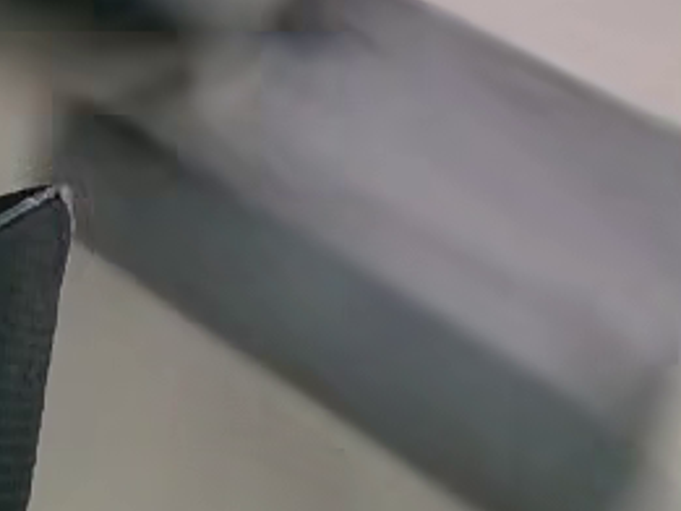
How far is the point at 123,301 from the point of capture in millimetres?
234

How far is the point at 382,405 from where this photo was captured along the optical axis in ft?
0.736

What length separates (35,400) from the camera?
0.093 m

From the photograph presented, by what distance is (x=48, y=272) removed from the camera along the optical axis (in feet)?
0.316

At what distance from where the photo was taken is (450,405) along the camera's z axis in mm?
226

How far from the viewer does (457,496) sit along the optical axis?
0.216 m

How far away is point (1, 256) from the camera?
0.084 metres

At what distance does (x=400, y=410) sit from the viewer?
224mm

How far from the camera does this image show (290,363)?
0.230 meters
